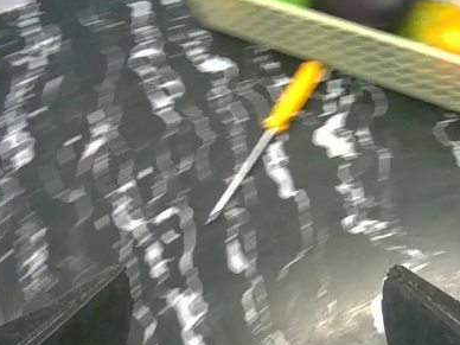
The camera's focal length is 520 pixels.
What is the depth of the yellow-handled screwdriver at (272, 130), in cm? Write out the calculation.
True span ≈ 15.9 cm
Edges: (216, 217), (316, 63)
Span in the image = √((316 − 216)² + (217 − 63)²) = 184 px
Depth = focal length × true span / span in the image = 520 × 15.9 / 184 = 44.9 cm
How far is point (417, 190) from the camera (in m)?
0.409
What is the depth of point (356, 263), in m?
0.404
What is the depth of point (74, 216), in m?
0.476
